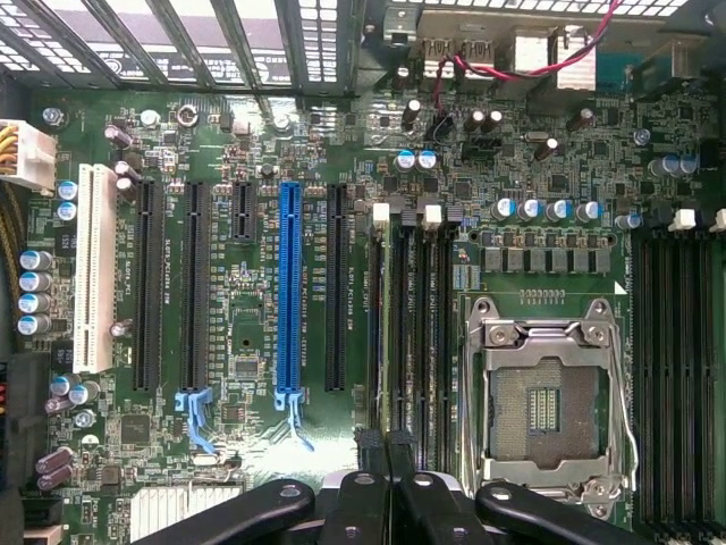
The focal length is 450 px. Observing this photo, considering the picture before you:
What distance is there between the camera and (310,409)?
19.9 centimetres

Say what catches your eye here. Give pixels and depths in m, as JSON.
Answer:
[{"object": "processor socket", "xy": [545, 399], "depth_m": 0.204}]

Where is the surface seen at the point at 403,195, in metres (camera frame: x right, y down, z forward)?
(0.019, -0.038, 0.205)

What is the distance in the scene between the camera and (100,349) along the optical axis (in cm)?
18.5

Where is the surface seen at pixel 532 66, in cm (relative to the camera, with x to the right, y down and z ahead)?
(7.0, -8.7, 18.2)

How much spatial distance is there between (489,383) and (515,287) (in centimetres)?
4.5

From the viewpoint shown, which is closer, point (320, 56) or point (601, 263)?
point (320, 56)

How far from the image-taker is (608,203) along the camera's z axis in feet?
0.695

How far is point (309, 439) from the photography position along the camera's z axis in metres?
0.199

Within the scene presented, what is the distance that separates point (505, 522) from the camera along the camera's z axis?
3.46 inches

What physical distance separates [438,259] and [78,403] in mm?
166

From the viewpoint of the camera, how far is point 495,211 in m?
0.205

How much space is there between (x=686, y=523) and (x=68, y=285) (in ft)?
0.981

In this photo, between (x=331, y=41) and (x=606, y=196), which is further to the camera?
(x=606, y=196)

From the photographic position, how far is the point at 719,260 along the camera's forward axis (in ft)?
0.704

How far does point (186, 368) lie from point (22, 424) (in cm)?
6.4

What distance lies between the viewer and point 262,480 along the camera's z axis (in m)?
0.197
